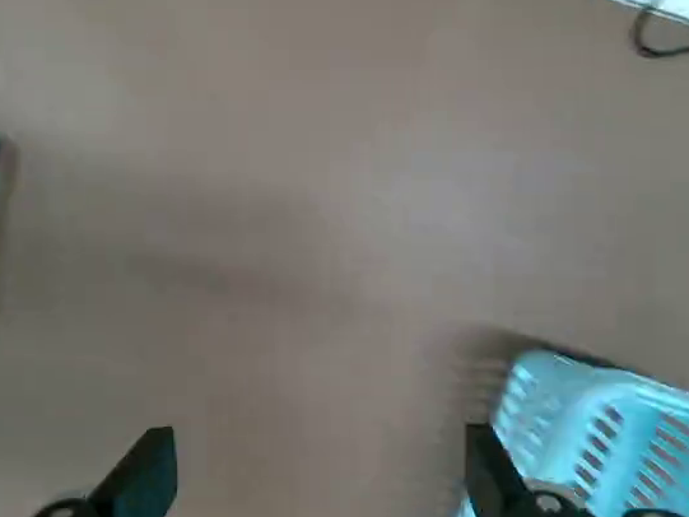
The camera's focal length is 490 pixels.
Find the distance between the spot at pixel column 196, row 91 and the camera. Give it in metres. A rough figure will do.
Around 0.45 m
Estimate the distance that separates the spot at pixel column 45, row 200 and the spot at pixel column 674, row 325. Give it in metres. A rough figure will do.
Around 0.62 m
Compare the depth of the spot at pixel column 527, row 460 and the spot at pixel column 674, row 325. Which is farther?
The spot at pixel column 674, row 325
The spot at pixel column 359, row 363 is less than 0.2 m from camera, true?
No
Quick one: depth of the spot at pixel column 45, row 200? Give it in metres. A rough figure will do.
Around 0.45 m
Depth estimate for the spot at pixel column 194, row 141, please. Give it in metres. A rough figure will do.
Around 0.45 m
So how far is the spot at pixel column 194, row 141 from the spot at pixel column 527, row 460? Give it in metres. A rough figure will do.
Around 0.41 m
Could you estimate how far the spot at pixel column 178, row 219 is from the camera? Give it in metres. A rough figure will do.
Around 0.46 m
